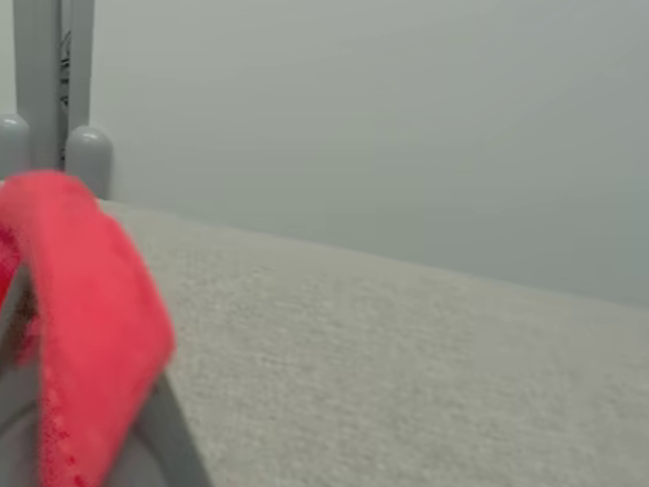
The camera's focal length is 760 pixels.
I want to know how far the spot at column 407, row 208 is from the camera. 637mm
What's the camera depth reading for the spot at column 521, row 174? 617mm
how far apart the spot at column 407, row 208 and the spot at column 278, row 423 403mm
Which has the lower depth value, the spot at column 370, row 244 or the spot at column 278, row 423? The spot at column 278, row 423
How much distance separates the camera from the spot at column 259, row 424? 247mm
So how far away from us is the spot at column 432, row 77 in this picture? 576mm
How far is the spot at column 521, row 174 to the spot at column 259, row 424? 415mm
